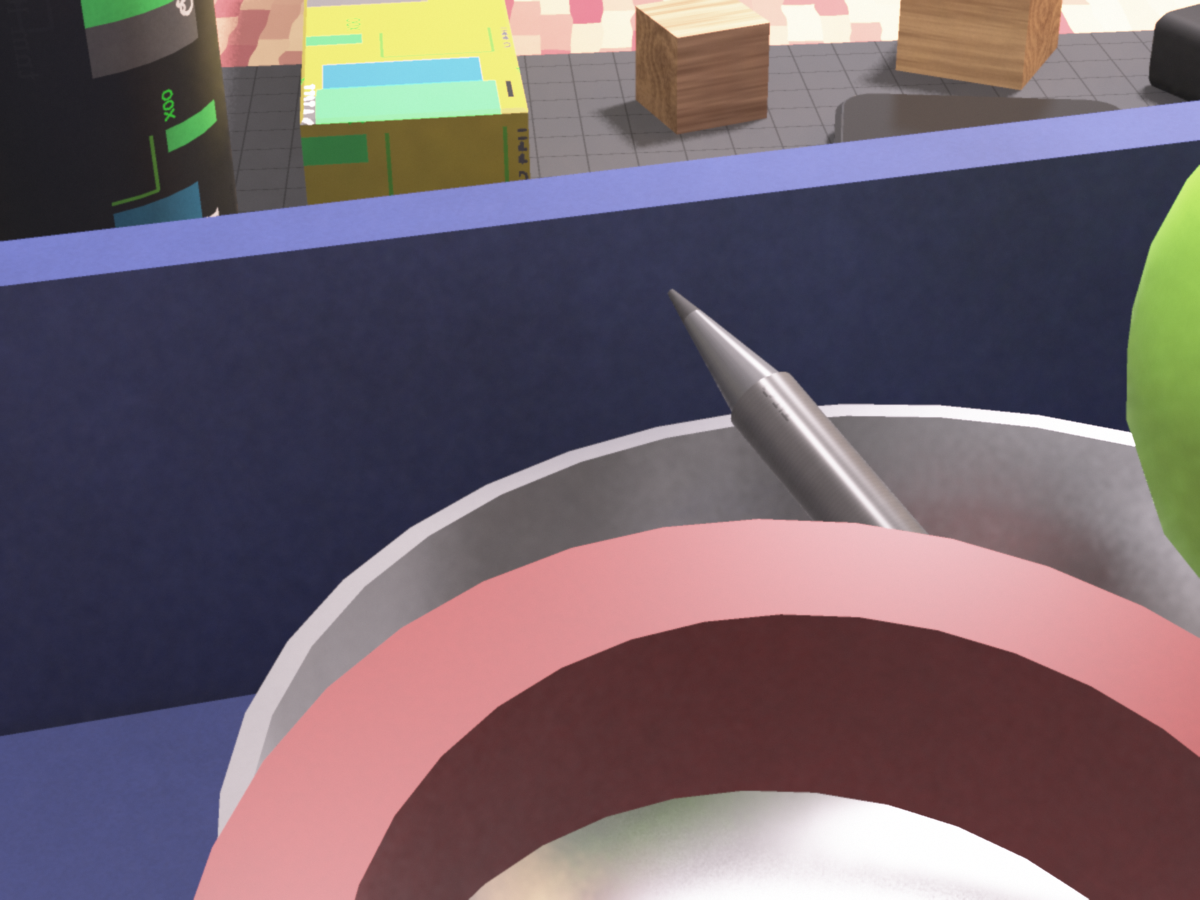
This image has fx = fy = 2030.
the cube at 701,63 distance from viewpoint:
48.4 centimeters.
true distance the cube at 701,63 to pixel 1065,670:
33.5 centimeters.
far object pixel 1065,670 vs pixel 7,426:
Pixel 7,426.
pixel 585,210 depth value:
27.9 centimeters.
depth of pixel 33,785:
28.8 centimeters.
